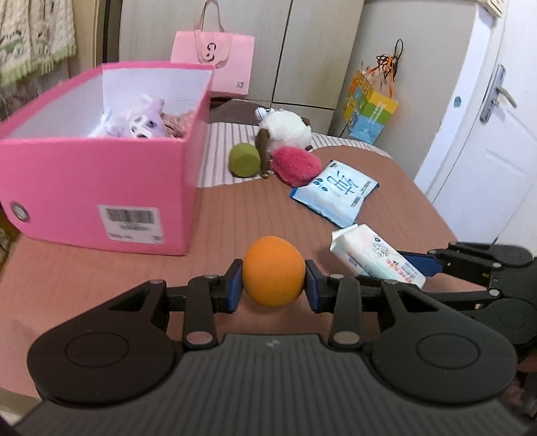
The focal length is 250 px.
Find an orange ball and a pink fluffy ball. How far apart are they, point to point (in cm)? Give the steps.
Orange ball: pixel (273, 265), depth ≈ 13.1 cm
Pink fluffy ball: pixel (297, 167), depth ≈ 30.4 cm
Offset in the image plane ≈ 8.6 cm
Depth offset = 30.4 - 13.1 = 17.3 cm
Straight-line distance = √(offset in the image plane² + depth offset²) = √(8.6² + 17.3²) = 19.3 cm
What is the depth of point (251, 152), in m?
0.294
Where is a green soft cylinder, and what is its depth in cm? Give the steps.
Location: (245, 161)
Edge pixels: (244, 143), (244, 177)
Span in the image = 177 - 143 = 34 px
True span ≈ 4.2 cm
Distance = focal length · true span / span in the image = 250 · 4.2 / 34 = 30.9 cm
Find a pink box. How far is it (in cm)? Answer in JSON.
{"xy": [116, 194], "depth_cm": 14.7}
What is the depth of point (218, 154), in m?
0.343
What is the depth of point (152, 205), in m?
0.159
